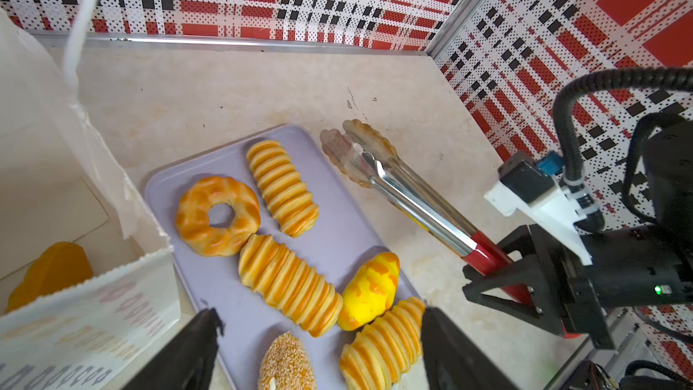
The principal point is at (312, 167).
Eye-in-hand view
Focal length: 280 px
**To reach the bun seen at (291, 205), what x, y, z offset in millimetres should be added to the fingertip position? Axes are the camera's: x right, y down, z forward.**
(-40, -2, 291)

